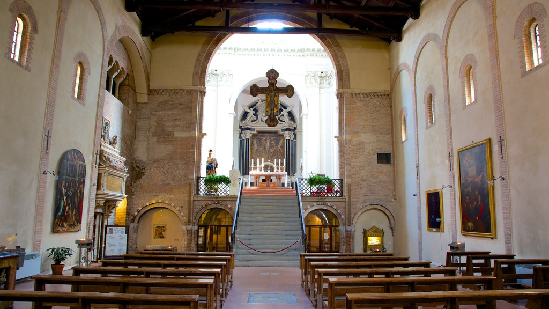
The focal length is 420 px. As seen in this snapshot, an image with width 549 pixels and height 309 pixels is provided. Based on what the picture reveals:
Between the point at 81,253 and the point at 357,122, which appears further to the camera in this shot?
the point at 357,122

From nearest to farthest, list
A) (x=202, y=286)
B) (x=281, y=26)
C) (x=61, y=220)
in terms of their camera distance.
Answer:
(x=202, y=286) → (x=61, y=220) → (x=281, y=26)

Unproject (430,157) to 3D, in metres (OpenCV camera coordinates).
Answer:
(5.70, 0.11, 15.34)

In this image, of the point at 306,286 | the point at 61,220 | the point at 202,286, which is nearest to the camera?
the point at 202,286

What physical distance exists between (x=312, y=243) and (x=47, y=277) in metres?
20.6

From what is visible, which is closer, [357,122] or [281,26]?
[357,122]

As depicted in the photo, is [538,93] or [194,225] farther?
[194,225]

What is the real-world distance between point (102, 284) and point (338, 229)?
14456 millimetres

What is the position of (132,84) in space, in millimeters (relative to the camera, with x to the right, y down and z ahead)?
(-6494, -3192, 19188)

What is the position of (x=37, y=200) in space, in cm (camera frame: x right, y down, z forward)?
(-609, 119, 1083)

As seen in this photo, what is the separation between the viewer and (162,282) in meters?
5.64

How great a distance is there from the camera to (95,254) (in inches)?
625

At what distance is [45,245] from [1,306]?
5.92 metres

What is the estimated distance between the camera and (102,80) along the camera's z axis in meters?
14.5

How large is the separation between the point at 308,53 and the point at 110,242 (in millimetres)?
17752

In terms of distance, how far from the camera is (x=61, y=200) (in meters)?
11.9

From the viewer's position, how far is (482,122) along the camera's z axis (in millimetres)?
11852

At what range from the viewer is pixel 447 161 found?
13945 mm

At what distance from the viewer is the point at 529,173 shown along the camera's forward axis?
980cm

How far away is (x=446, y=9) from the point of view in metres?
14.3

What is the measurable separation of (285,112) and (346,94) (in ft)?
41.5

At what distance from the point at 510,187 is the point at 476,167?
162 cm

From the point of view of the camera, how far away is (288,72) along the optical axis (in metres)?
28.1
